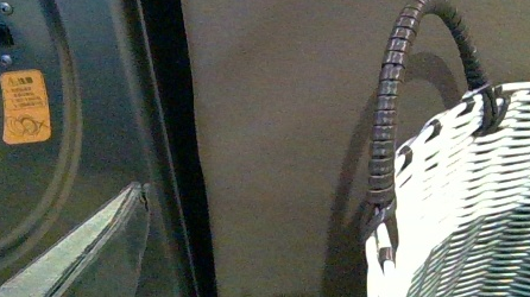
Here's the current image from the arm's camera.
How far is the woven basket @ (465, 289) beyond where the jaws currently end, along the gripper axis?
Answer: About 0.188 meters
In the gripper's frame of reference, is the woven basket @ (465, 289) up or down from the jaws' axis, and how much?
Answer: Down 0.288 meters
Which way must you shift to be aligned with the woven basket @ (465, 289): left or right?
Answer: Right
